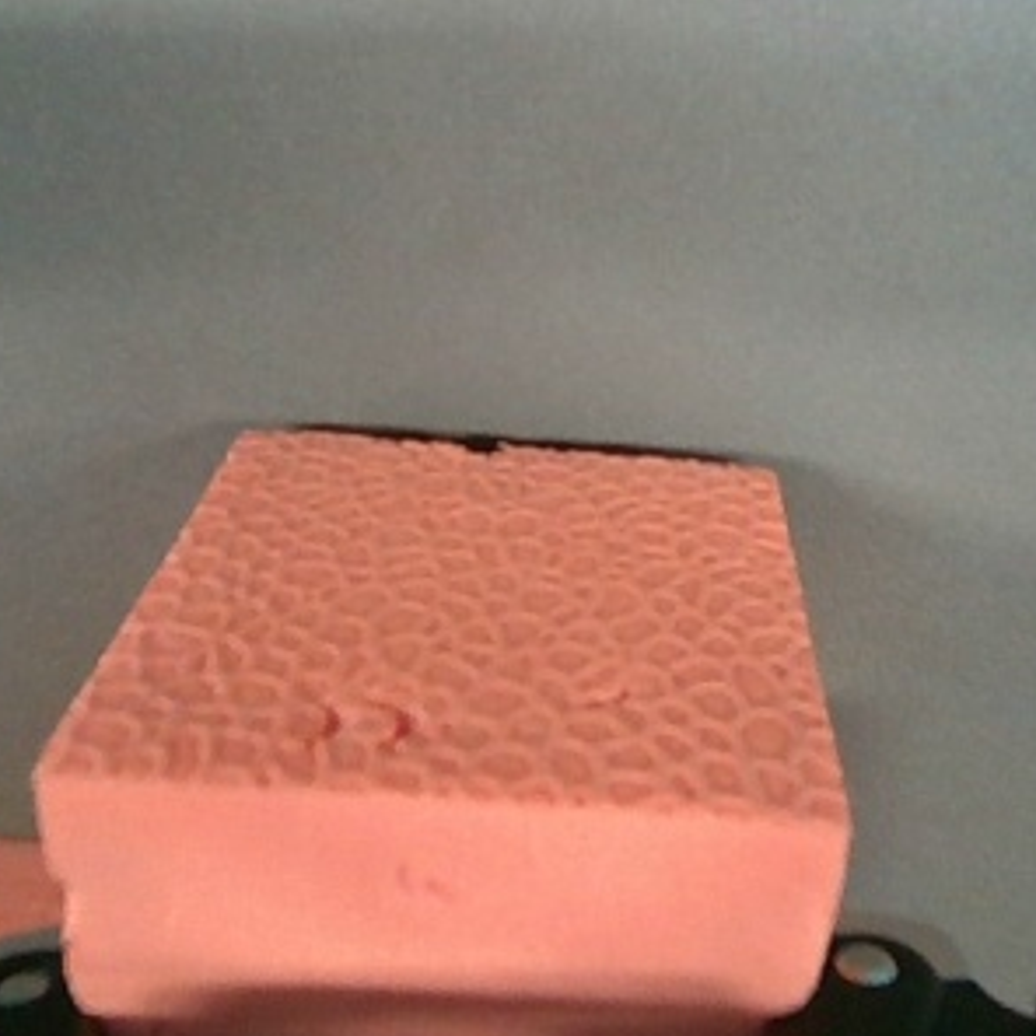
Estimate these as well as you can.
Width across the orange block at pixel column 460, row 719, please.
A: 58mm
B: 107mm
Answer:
A: 58mm
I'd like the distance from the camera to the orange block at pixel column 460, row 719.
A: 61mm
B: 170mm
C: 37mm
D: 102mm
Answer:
D: 102mm
